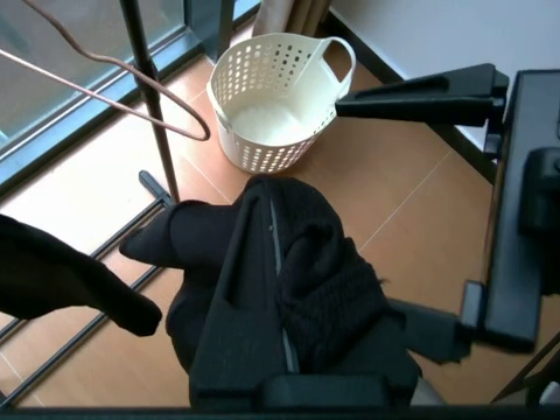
Operator: Pixel (443, 147) — depth? (in m)
Robot: 1.57
Operator: Pixel (19, 373) — depth? (in m)
Robot: 1.03
Operator: Pixel (214, 186) — depth? (in m)
Robot: 1.32
Operator: Pixel (410, 246) — depth? (in m)
Robot: 1.41
Operator: Pixel (86, 138) — depth? (in m)
Robot: 1.25
